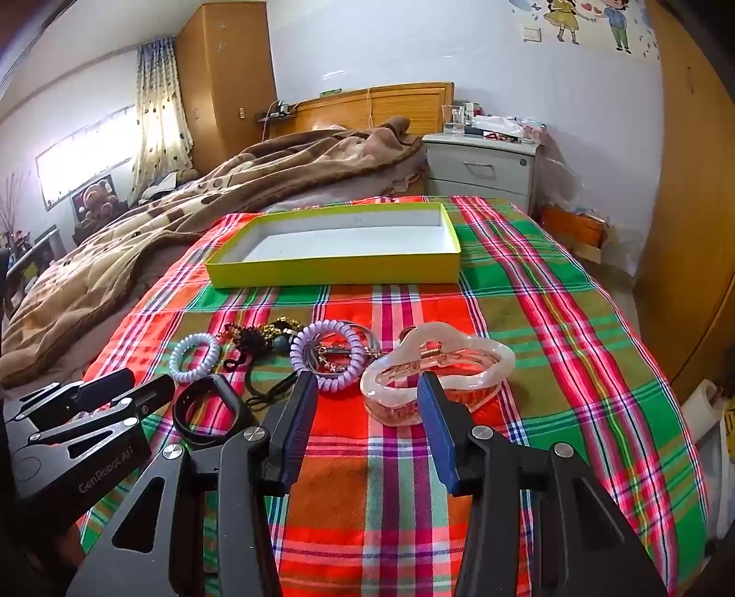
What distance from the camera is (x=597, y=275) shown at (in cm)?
97.2

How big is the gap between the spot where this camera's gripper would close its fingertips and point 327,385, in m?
0.057

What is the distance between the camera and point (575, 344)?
18.6 cm

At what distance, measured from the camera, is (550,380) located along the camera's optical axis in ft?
0.543

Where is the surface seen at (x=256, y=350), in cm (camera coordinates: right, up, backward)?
(-8.5, -3.2, -20.6)

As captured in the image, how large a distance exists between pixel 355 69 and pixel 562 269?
5.781ft

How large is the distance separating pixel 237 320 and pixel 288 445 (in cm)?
20.6

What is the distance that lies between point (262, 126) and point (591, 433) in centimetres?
237.6

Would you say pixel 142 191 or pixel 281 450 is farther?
pixel 142 191

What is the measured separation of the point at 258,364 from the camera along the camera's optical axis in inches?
8.11

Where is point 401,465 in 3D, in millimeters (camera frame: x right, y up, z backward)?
(20, -86, -137)

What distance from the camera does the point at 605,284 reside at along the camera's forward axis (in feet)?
3.167

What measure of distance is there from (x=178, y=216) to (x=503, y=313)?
0.969m

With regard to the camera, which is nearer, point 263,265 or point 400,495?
point 400,495

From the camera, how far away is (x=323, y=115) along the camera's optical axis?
1484mm

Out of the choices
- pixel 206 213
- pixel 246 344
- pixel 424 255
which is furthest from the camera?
pixel 206 213

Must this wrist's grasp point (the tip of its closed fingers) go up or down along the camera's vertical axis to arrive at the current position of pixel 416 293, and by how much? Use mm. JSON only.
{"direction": "up", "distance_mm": 51}

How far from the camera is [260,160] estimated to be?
119.8 centimetres

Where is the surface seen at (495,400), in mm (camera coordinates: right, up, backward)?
(84, -59, -162)

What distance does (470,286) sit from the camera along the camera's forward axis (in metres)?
0.260

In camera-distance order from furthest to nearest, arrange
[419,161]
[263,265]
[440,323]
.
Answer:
[419,161] > [263,265] > [440,323]

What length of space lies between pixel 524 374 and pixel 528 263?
160 mm

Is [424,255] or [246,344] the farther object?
[424,255]

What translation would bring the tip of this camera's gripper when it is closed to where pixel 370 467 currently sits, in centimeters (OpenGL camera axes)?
(0.2, -5.0, -0.8)

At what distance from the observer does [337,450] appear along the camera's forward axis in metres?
0.146

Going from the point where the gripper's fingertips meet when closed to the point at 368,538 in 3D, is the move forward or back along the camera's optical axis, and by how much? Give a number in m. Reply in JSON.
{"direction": "back", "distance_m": 0.024}

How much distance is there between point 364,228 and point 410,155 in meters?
0.629
